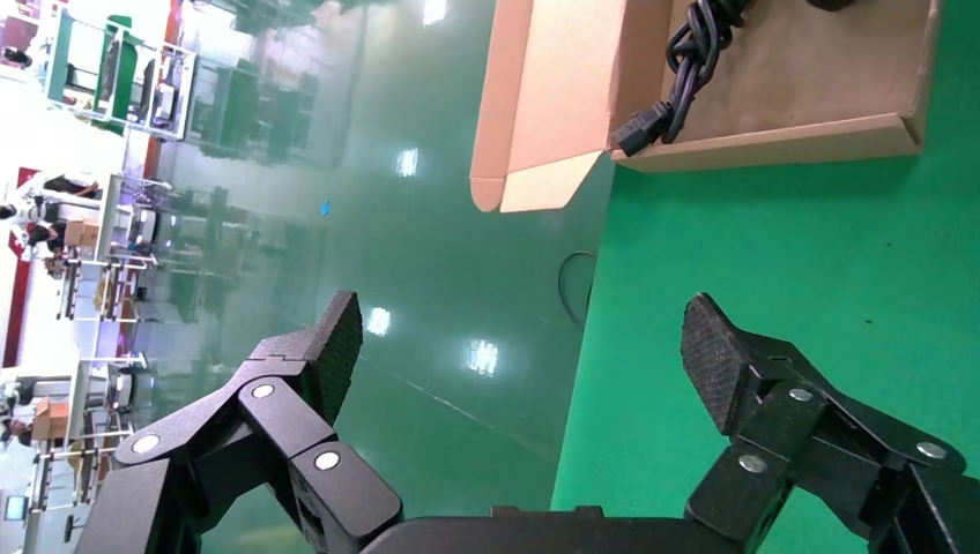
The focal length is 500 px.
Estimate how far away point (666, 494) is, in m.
0.388
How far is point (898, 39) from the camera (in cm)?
29.0
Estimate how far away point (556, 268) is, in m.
1.537
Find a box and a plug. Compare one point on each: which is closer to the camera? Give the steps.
Box: pixel (49, 410), depth ≈ 536.4 cm
Plug: pixel (644, 127), depth ≈ 39.0 cm
Depths: 39.0 < 536.4
Closer to the camera: plug
